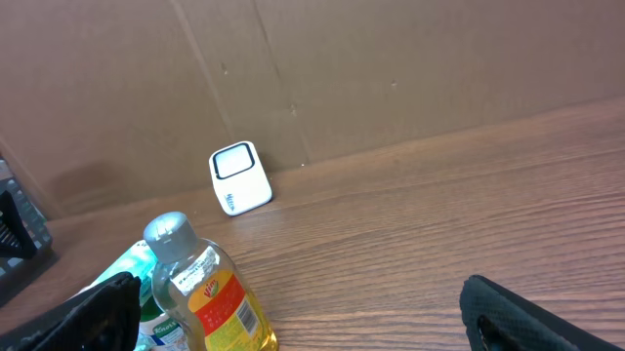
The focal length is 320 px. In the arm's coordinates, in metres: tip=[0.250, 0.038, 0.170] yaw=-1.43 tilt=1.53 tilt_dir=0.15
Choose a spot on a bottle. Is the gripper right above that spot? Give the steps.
Bottle: at (202, 292)
Spot straight below the gripper: below the picture
Gap right in the picture ≈ -0.105 m
Gap up in the picture ≈ 0.095 m
Picture right, in the arm's axes = (cos(yaw), sin(yaw)) = (cos(-1.43), sin(-1.43)) = (0.140, -0.990)
Picture up, in the arm's axes = (-sin(yaw), cos(yaw)) = (0.990, 0.140)
Move = gap right × picture right + gap up × picture up = -0.105 × (0.140, -0.990) + 0.095 × (0.990, 0.140) = (0.079, 0.117) m
Target = tip + move = (0.250, 0.038) + (0.079, 0.117) = (0.329, 0.155) m
Length of the move = √(0.079² + 0.117²) = 0.141 m
Lined up (within 0.02 m)? 0.141 ≥ 0.02, so no
